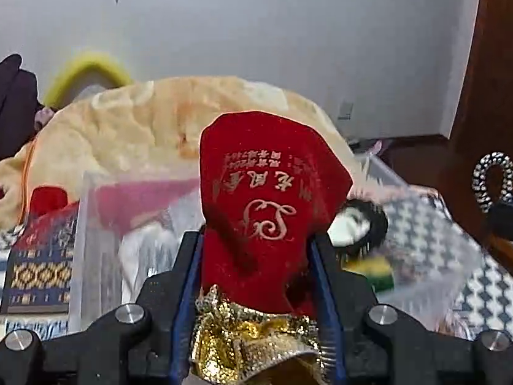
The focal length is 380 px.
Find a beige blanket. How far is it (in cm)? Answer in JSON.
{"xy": [143, 129], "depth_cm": 78.7}
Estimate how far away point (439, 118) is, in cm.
235.8
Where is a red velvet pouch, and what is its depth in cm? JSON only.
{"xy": [273, 182], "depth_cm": 11.4}
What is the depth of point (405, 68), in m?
2.063
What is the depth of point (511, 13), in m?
1.749
